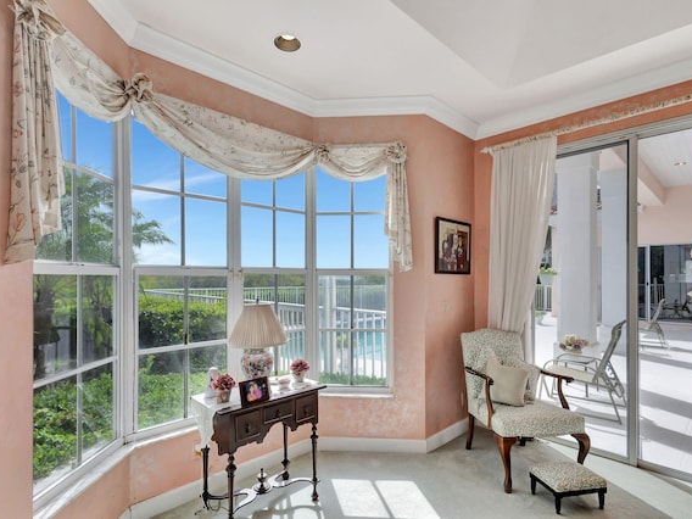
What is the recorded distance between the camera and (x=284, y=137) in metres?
2.81

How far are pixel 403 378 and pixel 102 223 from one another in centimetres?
241

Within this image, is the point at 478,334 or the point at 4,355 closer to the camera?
the point at 4,355

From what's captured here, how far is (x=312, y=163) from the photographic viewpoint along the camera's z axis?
2.93m

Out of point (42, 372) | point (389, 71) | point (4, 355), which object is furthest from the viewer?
point (389, 71)

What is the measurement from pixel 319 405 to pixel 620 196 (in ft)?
9.48

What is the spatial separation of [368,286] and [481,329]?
43.1 inches

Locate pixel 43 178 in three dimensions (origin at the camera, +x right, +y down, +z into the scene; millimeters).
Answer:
(-1160, -310, 1395)

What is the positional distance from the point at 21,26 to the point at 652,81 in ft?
11.7

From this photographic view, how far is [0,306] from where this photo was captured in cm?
129

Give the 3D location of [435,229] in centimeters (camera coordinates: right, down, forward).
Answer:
(76, -25, 316)

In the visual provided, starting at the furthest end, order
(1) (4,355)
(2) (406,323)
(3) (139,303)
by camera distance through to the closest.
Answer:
(2) (406,323), (3) (139,303), (1) (4,355)

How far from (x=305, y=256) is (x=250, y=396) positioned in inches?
50.8

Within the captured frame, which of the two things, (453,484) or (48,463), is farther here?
(453,484)

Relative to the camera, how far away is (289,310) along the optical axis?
9.76 ft

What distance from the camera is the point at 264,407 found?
7.10 ft

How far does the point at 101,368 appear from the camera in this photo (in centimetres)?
199

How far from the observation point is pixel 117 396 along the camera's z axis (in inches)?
82.3

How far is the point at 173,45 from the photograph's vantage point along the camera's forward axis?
2220 mm

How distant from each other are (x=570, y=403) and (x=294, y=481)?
239 cm

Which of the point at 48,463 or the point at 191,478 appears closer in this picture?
the point at 48,463

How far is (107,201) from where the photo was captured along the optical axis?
6.85ft

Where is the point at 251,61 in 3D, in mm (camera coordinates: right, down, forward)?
(-630, -1318, 2455)
